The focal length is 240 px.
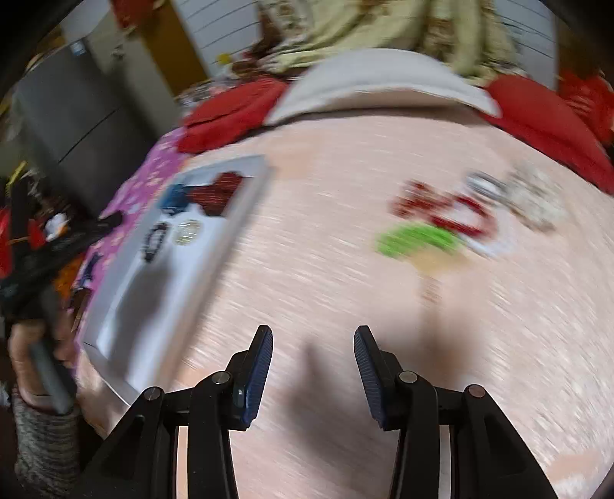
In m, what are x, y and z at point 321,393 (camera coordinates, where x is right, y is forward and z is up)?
(0.009, 0.153, -0.086)

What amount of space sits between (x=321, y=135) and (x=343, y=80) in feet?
0.41

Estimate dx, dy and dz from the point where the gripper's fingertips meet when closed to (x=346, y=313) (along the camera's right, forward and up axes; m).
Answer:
(0.028, 0.052, 0.005)

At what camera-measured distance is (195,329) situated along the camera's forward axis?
8.24 inches

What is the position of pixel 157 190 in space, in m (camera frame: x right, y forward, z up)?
(-0.357, 0.449, 0.194)

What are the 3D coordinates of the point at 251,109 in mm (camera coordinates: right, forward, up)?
(-118, 396, 338)

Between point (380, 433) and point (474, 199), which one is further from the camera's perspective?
point (474, 199)

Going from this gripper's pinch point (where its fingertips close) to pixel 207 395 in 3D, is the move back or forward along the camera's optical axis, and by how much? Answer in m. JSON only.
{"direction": "back", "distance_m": 0.062}

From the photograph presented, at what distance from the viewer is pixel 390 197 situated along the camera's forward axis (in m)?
0.23

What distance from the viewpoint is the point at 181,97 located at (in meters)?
0.63

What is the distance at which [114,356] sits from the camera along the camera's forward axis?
8.66 inches

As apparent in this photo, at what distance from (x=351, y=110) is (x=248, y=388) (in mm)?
484

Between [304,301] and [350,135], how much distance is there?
0.28m

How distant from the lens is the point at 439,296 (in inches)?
6.54

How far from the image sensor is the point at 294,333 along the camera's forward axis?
0.18m

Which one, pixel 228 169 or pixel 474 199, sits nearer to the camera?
pixel 474 199

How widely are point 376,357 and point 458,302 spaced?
11.5cm

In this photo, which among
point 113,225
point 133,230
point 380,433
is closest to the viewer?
point 380,433

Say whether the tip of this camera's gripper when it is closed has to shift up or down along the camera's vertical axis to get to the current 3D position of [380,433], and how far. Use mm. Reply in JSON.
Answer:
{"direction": "down", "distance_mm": 71}

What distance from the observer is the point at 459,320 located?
152 mm

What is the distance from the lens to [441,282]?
17.2cm

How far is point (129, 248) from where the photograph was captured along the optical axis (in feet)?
0.99

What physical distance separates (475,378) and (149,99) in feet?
6.51

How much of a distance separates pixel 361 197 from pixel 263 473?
10.79 inches

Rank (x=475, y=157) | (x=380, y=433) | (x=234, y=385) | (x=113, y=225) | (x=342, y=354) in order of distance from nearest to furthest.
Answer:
(x=234, y=385) → (x=380, y=433) → (x=342, y=354) → (x=113, y=225) → (x=475, y=157)

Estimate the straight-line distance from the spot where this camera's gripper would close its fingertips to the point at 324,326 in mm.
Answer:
52

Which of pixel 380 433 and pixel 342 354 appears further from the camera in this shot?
pixel 342 354
